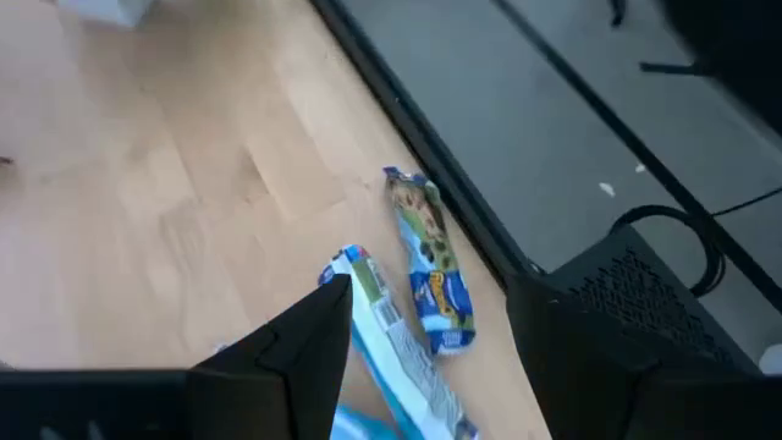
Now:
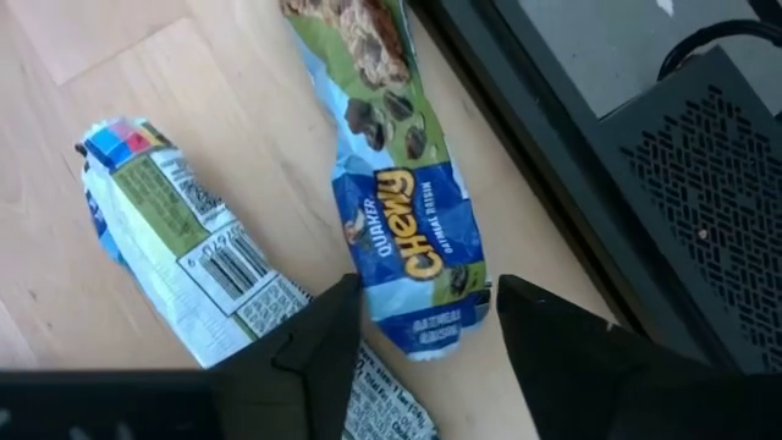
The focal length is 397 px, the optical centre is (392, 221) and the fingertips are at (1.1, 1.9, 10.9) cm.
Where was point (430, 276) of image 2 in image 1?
[449, 316]
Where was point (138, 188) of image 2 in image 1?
[360, 271]
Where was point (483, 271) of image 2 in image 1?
[472, 320]
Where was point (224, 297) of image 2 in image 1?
[384, 324]
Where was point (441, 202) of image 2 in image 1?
[455, 287]
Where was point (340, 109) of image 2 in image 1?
[417, 245]
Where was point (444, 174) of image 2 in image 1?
[456, 275]
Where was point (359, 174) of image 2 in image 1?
[422, 271]
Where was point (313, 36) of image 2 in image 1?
[408, 217]
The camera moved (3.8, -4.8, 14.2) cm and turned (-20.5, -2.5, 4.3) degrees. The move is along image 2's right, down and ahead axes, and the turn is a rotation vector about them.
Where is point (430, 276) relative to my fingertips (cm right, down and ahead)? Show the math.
Match in image 1: (449, 316)
Lens distortion: small
Corrected for the turn = (449, 316) rotated by (20.5, 2.5, -4.3) degrees = (467, 167)
Disparity in y = 167 - 276 = -109 px
Pixels from centre = 167 - 221 = -54 px
Depth = (focal length · move down - pixels from centre · move ahead) / disparity = (397 · (-4.8) - (-54) · 14.2) / (-109) = (-1905.6 - (-766.8)) / (-109) = -1138.8 / (-109) = 10.4 cm
Right of the camera = (x - centre x) · depth / focal length = (430 - 392) · 10.4 / 397 = 1.0 cm
Down from the camera = (y - centre y) · depth / focal length = (276 - 221) · 10.4 / 397 = 1.4 cm
Offset = (right, down, depth) - fingertips = (1.0, 1.4, 10.4) - (1.1, 1.9, 10.9) = (-0.1, -0.5, -0.5) cm
Between the fingers? yes
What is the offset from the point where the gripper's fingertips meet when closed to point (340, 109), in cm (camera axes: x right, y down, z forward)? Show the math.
Match in image 1: (417, 245)
Lens distortion: small
Corrected for the turn = (417, 245) rotated by (20.5, 2.5, -4.3) degrees = (432, 96)
Disparity in x = 432 - 340 = 92 px
Pixels from centre = 432 - 392 = 40 px
Depth = (focal length · move right - pixels from centre · move ahead) / disparity = (397 · 3.8 - 40 · 14.2) / 92 = (1508.6 - 568) / 92 = 940.6 / 92 = 10.2 cm
Right of the camera = (x - centre x) · depth / focal length = (340 - 392) · 10.2 / 397 = -1.3 cm
Down from the camera = (y - centre y) · depth / focal length = (109 - 221) · 10.2 / 397 = -2.9 cm
Offset = (right, down, depth) - fingertips = (-1.3, -2.9, 10.2) - (1.1, 1.9, 10.9) = (-2.4, -4.8, -0.7) cm
Between the fingers? no
